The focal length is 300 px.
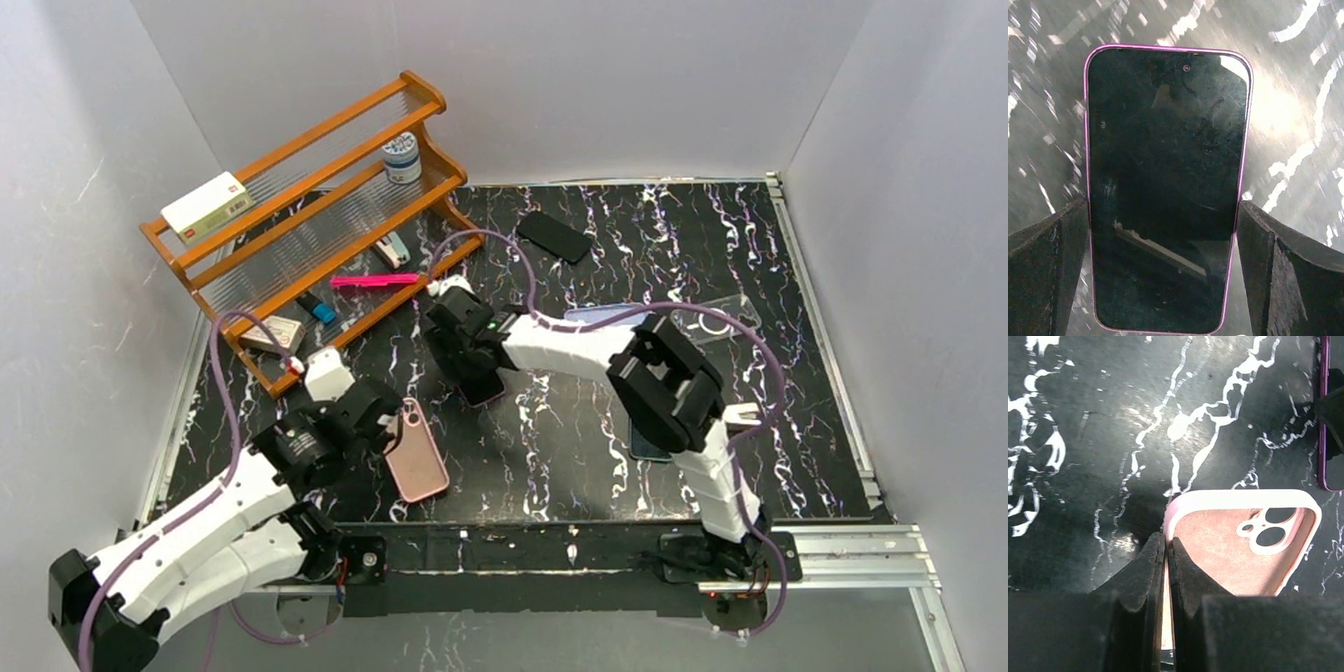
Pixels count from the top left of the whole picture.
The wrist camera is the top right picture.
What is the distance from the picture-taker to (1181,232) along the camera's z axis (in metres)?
0.143

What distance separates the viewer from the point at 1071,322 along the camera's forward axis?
17.2cm

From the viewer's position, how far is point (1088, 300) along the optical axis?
168 mm

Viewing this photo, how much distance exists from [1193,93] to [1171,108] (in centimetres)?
1.1

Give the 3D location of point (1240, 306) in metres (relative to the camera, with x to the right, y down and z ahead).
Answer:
(0.037, 0.079, 0.170)

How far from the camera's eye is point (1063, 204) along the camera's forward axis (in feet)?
0.496

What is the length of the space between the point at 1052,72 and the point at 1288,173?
0.120 metres

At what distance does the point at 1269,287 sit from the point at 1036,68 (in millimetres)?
129

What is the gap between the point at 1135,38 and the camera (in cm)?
13.1

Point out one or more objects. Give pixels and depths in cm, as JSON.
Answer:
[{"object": "phone", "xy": [1165, 182], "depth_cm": 13.6}]

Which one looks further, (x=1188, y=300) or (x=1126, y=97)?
(x=1188, y=300)

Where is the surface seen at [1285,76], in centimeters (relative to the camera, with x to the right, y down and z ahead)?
(4.9, -4.1, 13.6)

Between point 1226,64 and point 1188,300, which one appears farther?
point 1188,300

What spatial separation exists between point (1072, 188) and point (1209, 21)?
9.9cm

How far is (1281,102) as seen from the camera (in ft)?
0.457

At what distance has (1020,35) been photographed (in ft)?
0.427

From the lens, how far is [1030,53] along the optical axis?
0.132m
